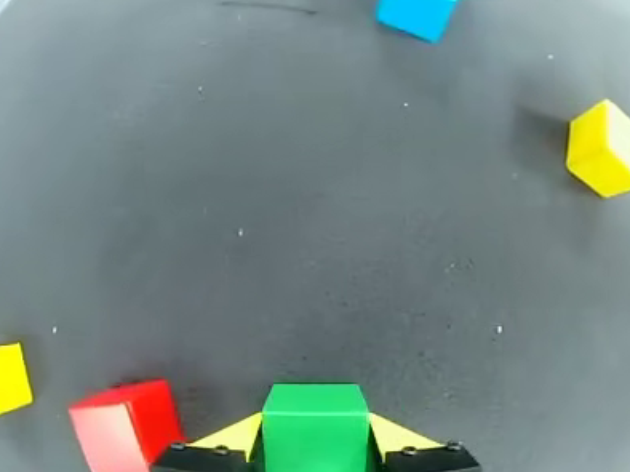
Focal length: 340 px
**Guess how far the red cube at pixel (125,431) is from the lens.**
0.080 m

**Camera distance of the surface at (194,157)?**
0.124 m

**Looking at this photo, what's the depth of the surface at (597,196)?**
0.122 m

**what is distance between the surface at (582,144) and the red cube at pixel (125,431)**
0.211 m

**Distance, the surface at (240,92) to the surface at (597,196)?**
0.172 m

**Estimate depth: the surface at (232,404).**
0.109 m

**Please report the distance between the lens and the surface at (395,372).**
0.111 m

**Tell me the distance between the camera and the surface at (582,144).**
0.112 m

